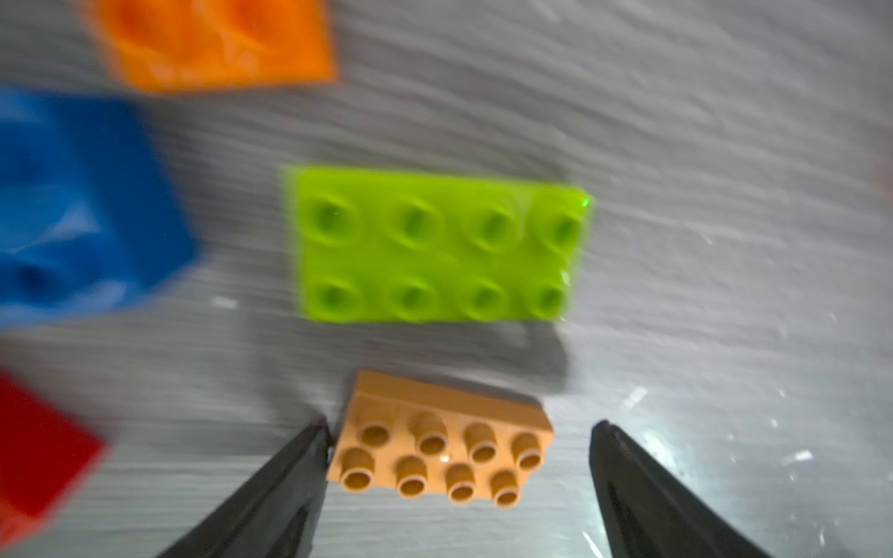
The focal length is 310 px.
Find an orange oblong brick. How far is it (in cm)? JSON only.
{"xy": [466, 444], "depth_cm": 9.4}
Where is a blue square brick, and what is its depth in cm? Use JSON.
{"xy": [94, 233], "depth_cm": 4.7}
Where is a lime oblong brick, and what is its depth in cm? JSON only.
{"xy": [407, 247], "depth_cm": 6.4}
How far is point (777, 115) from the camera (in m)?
0.080
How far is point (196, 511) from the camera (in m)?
0.096
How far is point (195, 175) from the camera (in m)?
0.063
